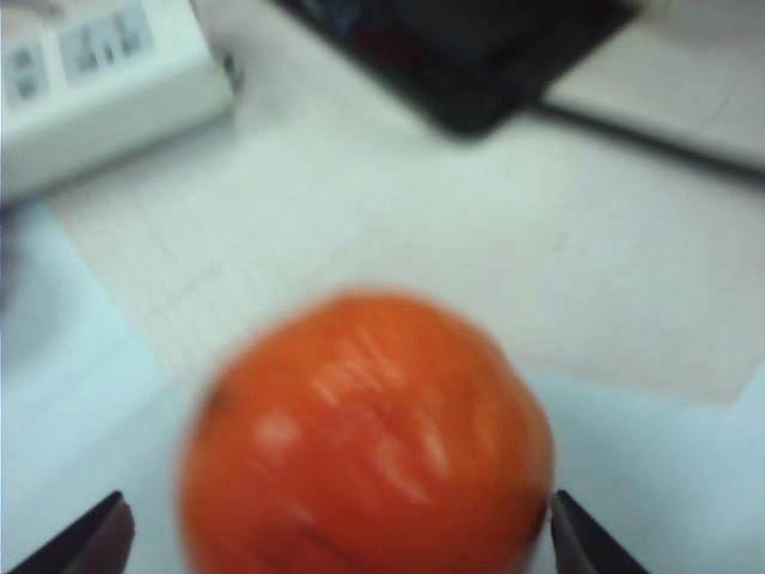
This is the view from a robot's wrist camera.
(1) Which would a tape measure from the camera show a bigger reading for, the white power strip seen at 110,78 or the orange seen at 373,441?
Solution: the white power strip
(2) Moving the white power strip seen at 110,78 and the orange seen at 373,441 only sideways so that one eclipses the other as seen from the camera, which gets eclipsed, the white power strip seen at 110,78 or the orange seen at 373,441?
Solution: the white power strip
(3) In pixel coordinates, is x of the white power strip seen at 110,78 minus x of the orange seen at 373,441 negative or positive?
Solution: negative
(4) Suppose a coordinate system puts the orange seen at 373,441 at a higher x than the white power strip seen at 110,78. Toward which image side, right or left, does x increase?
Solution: right
